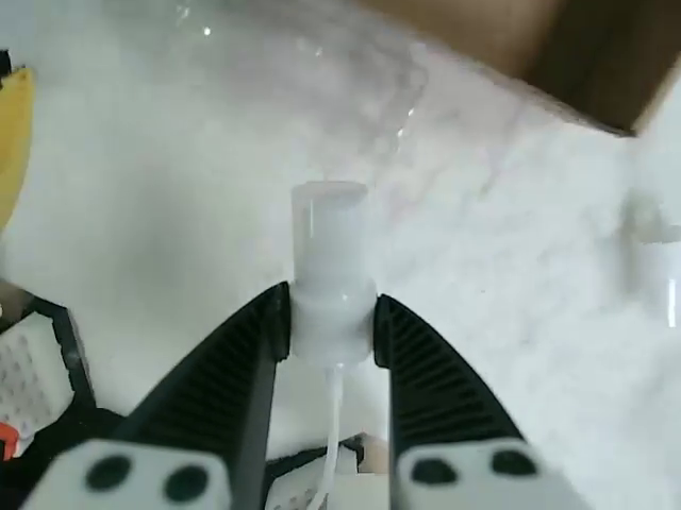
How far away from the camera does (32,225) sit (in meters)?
0.24

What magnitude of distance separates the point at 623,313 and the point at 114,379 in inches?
10.58

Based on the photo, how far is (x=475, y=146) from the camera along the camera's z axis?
0.705ft

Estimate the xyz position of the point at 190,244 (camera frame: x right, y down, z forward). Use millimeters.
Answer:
(-80, -5, 239)

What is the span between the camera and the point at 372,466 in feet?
0.84

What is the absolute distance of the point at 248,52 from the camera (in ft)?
0.69

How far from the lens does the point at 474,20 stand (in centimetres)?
19.6

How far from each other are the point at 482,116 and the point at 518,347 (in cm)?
11.7

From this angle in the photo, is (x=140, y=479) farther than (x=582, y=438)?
No

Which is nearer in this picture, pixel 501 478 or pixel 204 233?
pixel 501 478

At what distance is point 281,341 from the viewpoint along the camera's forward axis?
127 mm

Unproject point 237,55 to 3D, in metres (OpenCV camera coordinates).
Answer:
(-0.050, -0.087, 0.210)

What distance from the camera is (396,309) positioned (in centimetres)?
13.1

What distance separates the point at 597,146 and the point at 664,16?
58 mm

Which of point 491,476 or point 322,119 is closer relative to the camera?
point 491,476

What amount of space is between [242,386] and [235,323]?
0.94 inches

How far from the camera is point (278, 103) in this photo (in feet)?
0.71

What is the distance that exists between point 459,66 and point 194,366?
16.7 centimetres

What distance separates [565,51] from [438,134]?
0.06 m

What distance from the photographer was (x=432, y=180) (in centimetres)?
22.1

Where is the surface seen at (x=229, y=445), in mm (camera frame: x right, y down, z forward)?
(-21, 33, 82)
